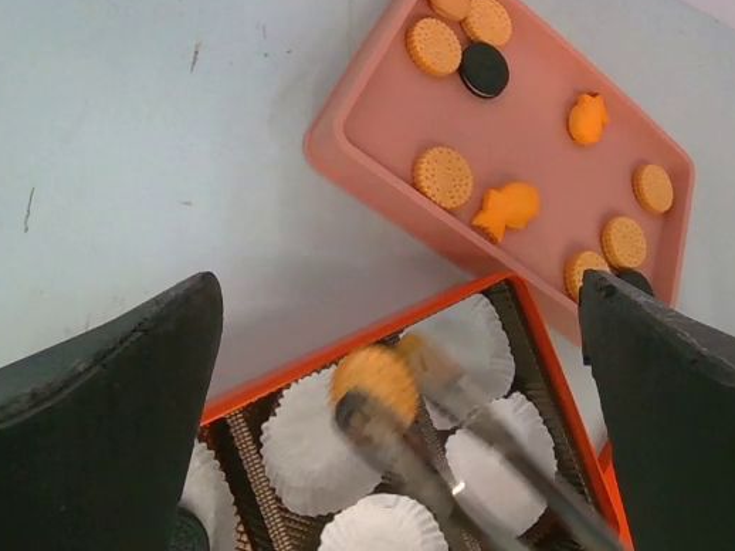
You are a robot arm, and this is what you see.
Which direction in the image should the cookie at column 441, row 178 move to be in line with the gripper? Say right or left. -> left
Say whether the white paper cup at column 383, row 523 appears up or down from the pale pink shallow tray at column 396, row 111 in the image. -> down
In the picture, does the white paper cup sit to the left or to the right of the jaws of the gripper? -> left
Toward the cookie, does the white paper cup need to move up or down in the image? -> up
